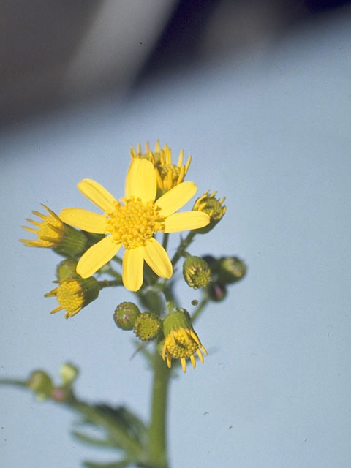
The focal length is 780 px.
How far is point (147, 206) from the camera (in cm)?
12.0
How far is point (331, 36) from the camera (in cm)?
16.3
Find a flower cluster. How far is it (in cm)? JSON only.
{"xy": [137, 246], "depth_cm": 11.8}
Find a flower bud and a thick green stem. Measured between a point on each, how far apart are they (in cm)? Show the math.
Flower bud: pixel (55, 235), depth: about 11.9 cm
Thick green stem: pixel (159, 414), depth: about 13.1 cm
Gap in the image plane: about 3.4 cm
Depth gap = 13.1 - 11.9 = 1.2 cm
Distance = sqrt(gap in the image plane^2 + depth gap^2) = sqrt(3.4^2 + 1.2^2) = 3.6 cm
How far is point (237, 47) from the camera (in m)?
0.167
